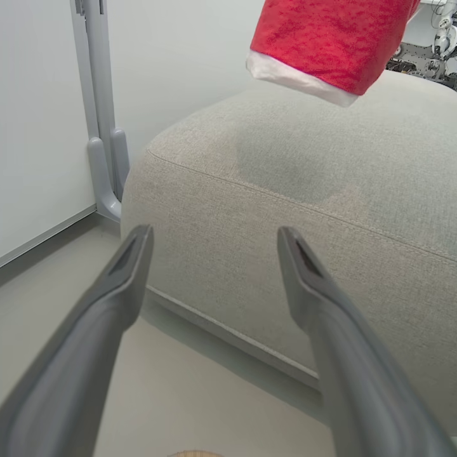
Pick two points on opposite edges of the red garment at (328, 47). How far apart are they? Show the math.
Actual size ≈ 12.7 cm
Opposite edges: (251, 47), (397, 47)
Apparent size = 397 − 251 = 146 px
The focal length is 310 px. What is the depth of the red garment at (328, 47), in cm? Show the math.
Distance from the camera = focal length × actual size ÷ apparent size = 310 × 12.7 ÷ 146 = 27.0 cm
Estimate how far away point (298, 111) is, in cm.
50.9
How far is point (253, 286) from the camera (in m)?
0.39
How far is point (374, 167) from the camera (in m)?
0.38
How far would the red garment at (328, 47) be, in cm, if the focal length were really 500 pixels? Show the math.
Distance from the camera = focal length × actual size ÷ apparent size = 500 × 12.7 ÷ 146 = 43.5 cm
